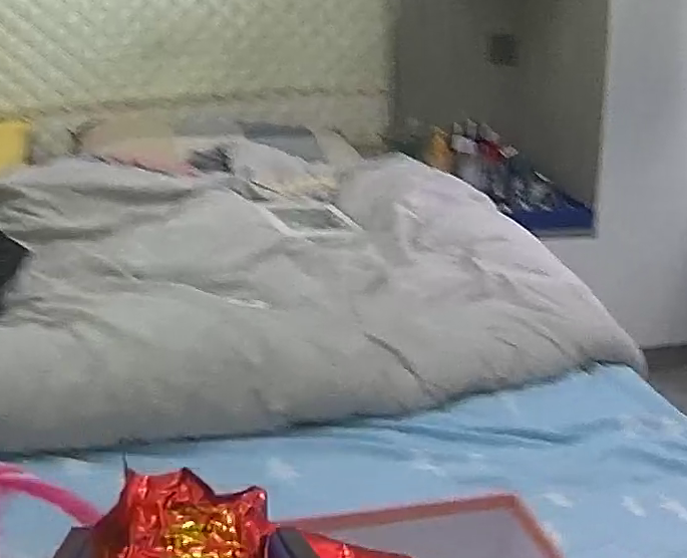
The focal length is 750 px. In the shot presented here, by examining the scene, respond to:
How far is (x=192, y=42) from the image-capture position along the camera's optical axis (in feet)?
6.090

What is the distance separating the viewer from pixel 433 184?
4.331 feet

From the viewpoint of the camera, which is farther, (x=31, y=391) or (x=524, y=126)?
(x=524, y=126)

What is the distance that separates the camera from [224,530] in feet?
0.436

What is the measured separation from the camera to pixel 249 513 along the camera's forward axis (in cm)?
13.9

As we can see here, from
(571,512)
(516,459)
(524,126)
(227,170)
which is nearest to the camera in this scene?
(571,512)

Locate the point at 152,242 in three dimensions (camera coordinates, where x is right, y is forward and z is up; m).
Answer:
(-0.267, 1.026, 0.054)

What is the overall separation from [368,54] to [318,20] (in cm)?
16.7

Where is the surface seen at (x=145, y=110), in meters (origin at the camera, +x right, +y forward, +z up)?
(-0.501, 1.871, 0.448)

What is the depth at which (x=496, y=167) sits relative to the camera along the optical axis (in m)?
2.005

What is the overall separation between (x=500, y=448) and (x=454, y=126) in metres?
1.530

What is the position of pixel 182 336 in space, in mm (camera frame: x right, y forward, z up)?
(-160, 725, -57)

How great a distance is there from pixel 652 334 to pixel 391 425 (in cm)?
159.7

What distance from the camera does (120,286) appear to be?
894 mm

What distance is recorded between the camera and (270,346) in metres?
0.745

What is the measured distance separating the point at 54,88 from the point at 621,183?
4.894 ft

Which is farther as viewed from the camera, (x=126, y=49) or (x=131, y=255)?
(x=126, y=49)

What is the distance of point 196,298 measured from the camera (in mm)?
809

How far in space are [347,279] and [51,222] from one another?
0.450m

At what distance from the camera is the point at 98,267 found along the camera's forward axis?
956mm

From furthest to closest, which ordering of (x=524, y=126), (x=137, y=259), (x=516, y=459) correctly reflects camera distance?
(x=524, y=126) → (x=137, y=259) → (x=516, y=459)

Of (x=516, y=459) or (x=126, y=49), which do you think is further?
(x=126, y=49)

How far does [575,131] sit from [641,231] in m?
0.320
